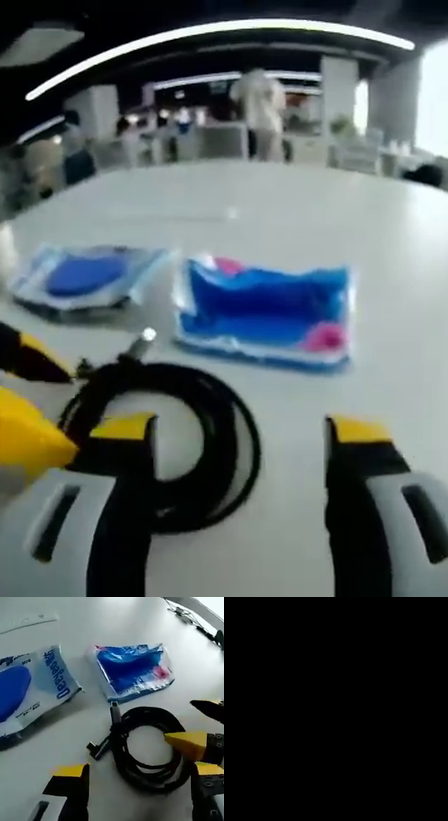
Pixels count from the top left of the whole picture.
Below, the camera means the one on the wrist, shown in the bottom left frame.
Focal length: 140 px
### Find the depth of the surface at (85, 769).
I'd say 107 millimeters.

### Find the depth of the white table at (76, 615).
I'd say 287 millimeters.

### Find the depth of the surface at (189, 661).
I'd say 313 millimeters.

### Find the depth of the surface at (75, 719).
I'd say 158 millimeters.

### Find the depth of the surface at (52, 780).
I'd say 84 millimeters.

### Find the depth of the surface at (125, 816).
I'd say 113 millimeters.

